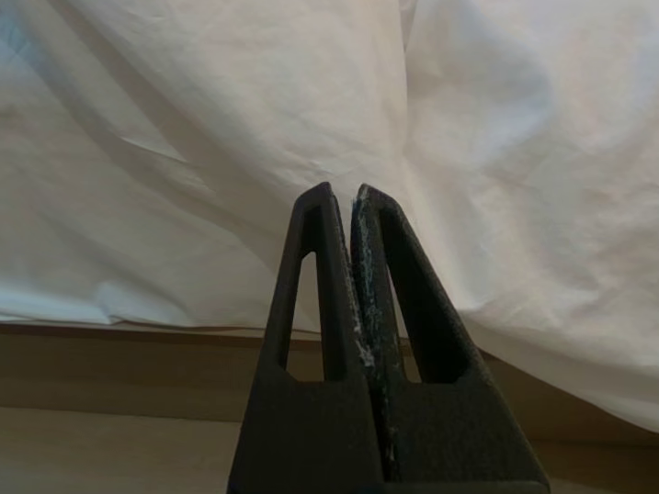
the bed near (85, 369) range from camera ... 705 mm
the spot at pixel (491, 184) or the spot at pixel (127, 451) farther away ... the spot at pixel (127, 451)
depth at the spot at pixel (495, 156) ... 342 mm
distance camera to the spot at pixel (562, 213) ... 345 mm
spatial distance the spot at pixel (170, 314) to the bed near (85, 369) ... 257 mm
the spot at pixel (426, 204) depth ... 349 mm
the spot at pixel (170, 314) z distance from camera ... 519 mm
